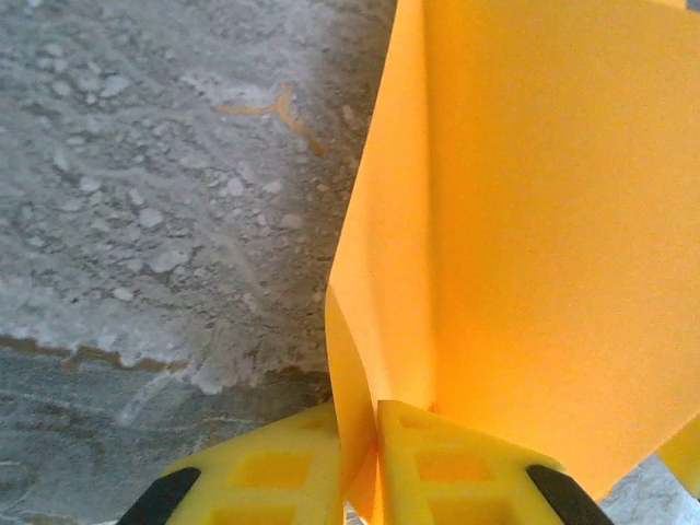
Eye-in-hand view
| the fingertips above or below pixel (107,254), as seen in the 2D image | below |
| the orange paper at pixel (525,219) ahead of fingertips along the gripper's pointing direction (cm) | 1.5 |
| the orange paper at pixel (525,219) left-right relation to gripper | right |
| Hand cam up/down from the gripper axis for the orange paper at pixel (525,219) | up |
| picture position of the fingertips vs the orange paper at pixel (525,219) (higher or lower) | lower |
